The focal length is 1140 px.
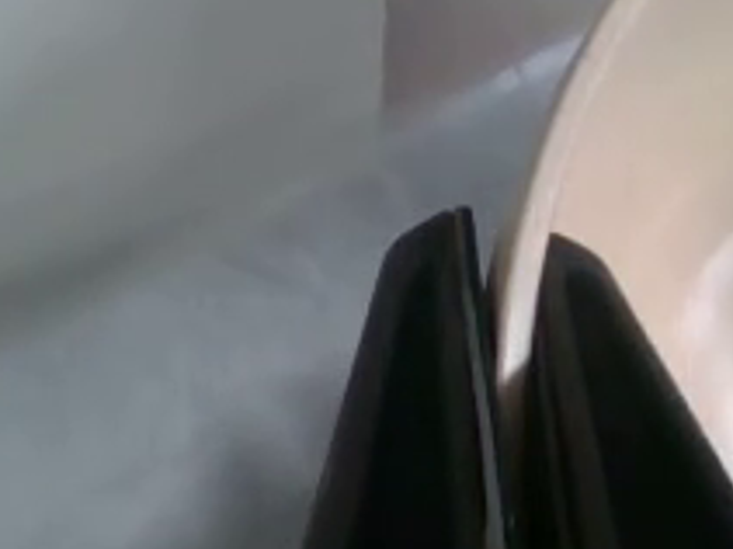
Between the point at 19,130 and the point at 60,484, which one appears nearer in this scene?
the point at 19,130

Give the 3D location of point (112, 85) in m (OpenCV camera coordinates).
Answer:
(-0.078, -0.058, 0.357)

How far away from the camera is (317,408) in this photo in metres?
0.688

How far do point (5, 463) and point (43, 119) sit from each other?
0.367 meters

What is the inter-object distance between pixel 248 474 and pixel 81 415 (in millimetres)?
104

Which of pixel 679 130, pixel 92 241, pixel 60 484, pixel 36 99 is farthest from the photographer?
pixel 60 484

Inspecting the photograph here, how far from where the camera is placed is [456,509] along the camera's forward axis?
0.083m

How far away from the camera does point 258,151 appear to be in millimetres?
495

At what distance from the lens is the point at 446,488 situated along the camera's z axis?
0.276 ft

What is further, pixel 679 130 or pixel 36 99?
pixel 36 99

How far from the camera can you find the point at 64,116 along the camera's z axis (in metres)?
0.362

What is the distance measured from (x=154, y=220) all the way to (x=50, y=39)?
0.210m

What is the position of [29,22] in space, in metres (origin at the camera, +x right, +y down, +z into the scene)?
(-0.086, -0.065, 0.298)

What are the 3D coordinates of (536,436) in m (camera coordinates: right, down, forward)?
(0.014, 0.014, 0.094)

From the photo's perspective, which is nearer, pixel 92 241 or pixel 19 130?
pixel 19 130

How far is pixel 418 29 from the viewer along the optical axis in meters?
0.589

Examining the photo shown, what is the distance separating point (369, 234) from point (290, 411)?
0.120m

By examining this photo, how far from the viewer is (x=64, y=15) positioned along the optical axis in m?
0.303

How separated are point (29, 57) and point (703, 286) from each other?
21.2 centimetres

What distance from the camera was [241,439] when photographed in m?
0.679

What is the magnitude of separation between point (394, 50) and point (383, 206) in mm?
141

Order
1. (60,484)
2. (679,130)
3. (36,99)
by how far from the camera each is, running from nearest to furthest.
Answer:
(679,130)
(36,99)
(60,484)

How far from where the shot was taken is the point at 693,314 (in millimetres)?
167
